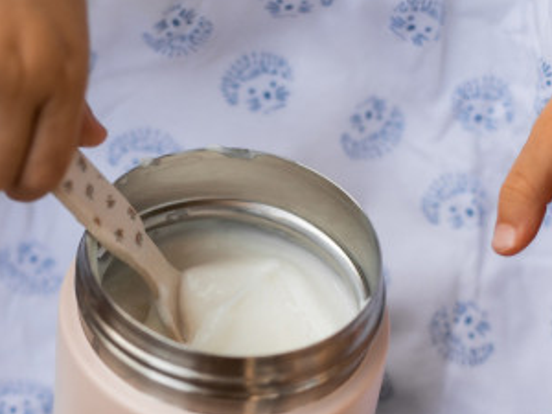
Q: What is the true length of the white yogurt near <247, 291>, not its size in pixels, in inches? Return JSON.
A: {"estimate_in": 2.7}
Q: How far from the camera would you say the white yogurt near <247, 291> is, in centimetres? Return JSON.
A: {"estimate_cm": 54.1}
